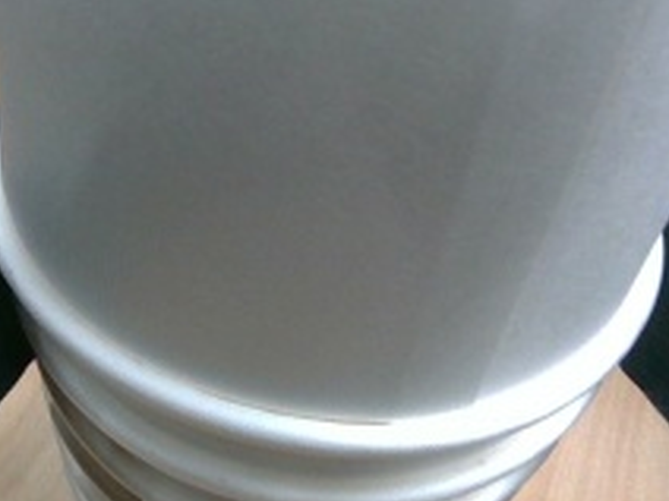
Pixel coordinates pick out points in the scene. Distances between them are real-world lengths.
Report the point-to-point distance between the spot at pixel (626, 401) and the spot at pixel (184, 193).
Answer:
361 millimeters
Estimate depth: the spot at pixel (373, 133).
Answer:
42 millimeters
how far the spot at pixel (610, 300) from the spot at pixel (373, 133)
Answer:
32 millimeters
What's the distance to the spot at pixel (610, 300) from the camera position?
Answer:
63 millimeters
Which of the spot at pixel (626, 401) and the spot at pixel (522, 215) is the camera farther from?
Answer:
The spot at pixel (626, 401)
